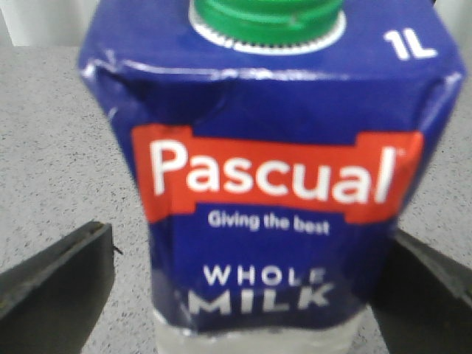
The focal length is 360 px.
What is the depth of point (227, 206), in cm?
7.7
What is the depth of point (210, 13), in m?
0.071
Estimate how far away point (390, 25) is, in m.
0.074
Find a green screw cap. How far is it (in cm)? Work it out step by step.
Location: (269, 22)
Endpoints: (206, 22), (335, 22)
Span in pixels = 335 - 206 = 129 px
Physical span: about 2.5 cm
Depth = focal length * physical span / span in pixels = 360 * 2.5 / 129 = 7.0 cm
